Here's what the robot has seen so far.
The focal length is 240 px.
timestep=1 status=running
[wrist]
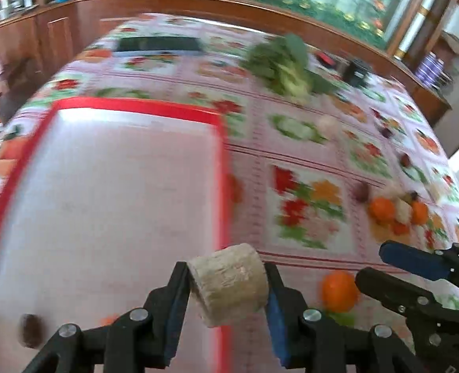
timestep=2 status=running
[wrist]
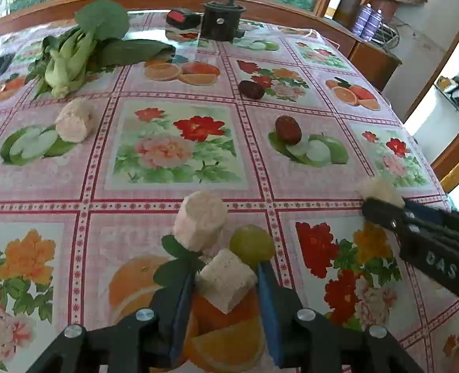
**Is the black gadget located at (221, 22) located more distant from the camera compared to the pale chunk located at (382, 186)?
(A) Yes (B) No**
A

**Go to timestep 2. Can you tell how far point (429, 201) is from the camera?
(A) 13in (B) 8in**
B

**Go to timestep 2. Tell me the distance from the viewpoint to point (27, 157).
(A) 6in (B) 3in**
A

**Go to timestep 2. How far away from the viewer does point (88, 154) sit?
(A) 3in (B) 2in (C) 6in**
C

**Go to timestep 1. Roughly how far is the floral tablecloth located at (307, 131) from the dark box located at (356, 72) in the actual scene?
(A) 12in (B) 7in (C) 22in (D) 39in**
A

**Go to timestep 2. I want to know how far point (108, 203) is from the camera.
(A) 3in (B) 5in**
B

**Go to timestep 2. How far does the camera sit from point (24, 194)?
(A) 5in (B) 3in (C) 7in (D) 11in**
A

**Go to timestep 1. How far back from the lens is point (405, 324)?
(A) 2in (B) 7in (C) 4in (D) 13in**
B

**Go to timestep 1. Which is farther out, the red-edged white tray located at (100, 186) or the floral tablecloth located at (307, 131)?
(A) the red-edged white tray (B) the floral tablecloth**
B

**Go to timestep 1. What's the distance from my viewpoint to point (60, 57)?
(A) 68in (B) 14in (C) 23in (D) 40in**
D

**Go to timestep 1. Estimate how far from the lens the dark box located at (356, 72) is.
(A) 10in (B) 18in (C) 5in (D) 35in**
B

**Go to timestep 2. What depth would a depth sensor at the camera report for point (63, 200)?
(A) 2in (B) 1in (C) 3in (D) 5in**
D

